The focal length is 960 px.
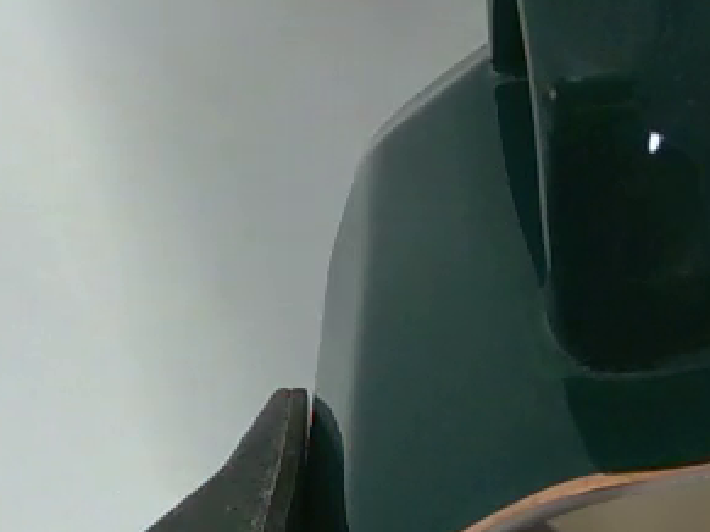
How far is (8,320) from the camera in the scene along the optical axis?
29.9 centimetres

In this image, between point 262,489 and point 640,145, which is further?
point 262,489

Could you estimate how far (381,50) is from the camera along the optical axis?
9.62 inches

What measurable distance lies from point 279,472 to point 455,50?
0.156 meters

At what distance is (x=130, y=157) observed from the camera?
271mm

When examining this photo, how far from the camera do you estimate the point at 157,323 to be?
11.22 inches

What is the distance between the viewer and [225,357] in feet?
0.927

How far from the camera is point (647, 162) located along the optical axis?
83mm

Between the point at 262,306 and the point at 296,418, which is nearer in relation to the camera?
the point at 296,418

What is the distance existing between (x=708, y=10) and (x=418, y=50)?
163 mm

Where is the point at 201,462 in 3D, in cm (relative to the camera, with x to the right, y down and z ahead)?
(-4.8, 6.1, 29.6)

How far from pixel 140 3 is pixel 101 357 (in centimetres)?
10.7

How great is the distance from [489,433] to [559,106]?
0.103ft

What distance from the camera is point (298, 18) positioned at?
0.248m

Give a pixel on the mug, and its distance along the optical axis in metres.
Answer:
[464, 352], 0.100 metres

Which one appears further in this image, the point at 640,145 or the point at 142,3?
the point at 142,3

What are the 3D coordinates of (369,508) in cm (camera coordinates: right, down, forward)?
(0.1, 2.4, 9.3)

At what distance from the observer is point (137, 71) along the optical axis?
263 mm
